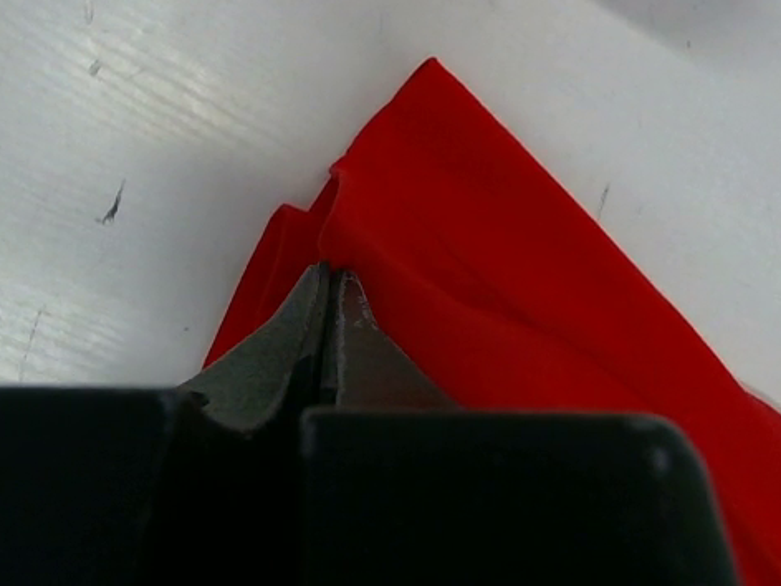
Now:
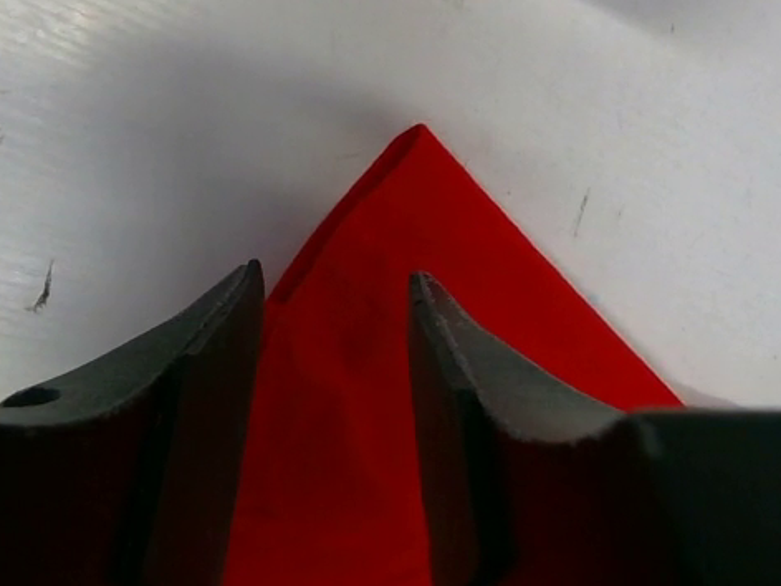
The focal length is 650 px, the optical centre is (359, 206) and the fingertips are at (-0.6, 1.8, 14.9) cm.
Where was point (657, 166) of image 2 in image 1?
[677, 169]
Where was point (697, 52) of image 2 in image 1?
[713, 68]
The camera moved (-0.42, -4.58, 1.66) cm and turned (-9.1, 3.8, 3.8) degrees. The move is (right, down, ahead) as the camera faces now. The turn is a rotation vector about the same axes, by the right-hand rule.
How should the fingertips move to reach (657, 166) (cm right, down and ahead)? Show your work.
Same point in image 1: (677, 169)
Lens distortion: small
Without the rotation = (677, 169) rotated by (9.1, -3.8, -3.8) degrees = (626, 47)
Disparity in y = 47 - 166 = -119 px
Pixels from centre = 47 - 206 = -159 px
Depth = (focal length * move down - pixels from centre * move ahead) / disparity = (650 * (-4.58) - (-159) * 1.66) / (-119) = (-2977 - (-263.94)) / (-119) = -2713.06 / (-119) = 22.8 cm
Right of the camera = (x - centre x) * depth / focal length = (657 - 359) * 22.8 / 650 = 10.5 cm
Down from the camera = (y - centre y) * depth / focal length = (166 - 206) * 22.8 / 650 = -1.4 cm
From the fingertips = (right, down, depth) - fingertips = (10.5, -1.4, 22.8) - (-0.6, 1.8, 14.9) = (11.1, -3.2, 7.9) cm
Between the fingers? no
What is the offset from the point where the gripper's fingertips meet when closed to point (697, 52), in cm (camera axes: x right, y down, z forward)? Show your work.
Same point in image 1: (713, 68)
Lens distortion: small
Without the rotation = (713, 68) rotated by (9.1, -3.8, -3.8) degrees = (662, -61)
Disparity in y = -61 - 52 = -113 px
Pixels from centre = -61 - 206 = -267 px
Depth = (focal length * move down - pixels from centre * move ahead) / disparity = (650 * (-4.58) - (-267) * 1.66) / (-113) = (-2977 - (-443.22)) / (-113) = -2533.78 / (-113) = 22.4 cm
Right of the camera = (x - centre x) * depth / focal length = (697 - 359) * 22.4 / 650 = 11.6 cm
Down from the camera = (y - centre y) * depth / focal length = (52 - 206) * 22.4 / 650 = -5.3 cm
From the fingertips = (right, down, depth) - fingertips = (11.6, -5.3, 22.4) - (-0.6, 1.8, 14.9) = (12.2, -7.1, 7.5) cm
Between the fingers? no
